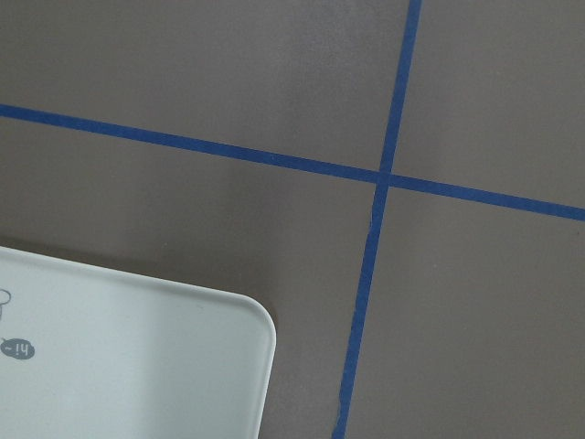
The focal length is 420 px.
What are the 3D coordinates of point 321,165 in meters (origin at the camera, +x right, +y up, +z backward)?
(0.024, 0.044, -0.347)

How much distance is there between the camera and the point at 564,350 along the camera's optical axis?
1.117ft

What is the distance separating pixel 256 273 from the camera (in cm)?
34.5

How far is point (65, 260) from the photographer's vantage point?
0.343m

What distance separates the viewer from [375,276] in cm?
34.4

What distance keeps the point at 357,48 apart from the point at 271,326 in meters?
0.240

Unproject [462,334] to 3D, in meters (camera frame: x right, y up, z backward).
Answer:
(0.137, -0.094, -0.342)

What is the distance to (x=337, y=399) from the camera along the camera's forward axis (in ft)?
1.117

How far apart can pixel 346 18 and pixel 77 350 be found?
35.1 cm

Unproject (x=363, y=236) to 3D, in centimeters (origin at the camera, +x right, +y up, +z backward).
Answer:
(5.8, -1.5, -34.5)

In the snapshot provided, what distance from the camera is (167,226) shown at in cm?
34.7

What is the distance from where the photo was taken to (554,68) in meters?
0.349

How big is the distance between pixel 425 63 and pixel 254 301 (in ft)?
0.789

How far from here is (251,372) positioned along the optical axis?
0.339 metres

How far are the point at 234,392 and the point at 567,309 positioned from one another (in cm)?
27.8

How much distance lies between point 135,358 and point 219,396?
0.074 m

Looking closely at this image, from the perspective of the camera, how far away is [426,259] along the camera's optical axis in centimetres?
34.4

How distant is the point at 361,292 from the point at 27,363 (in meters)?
0.277
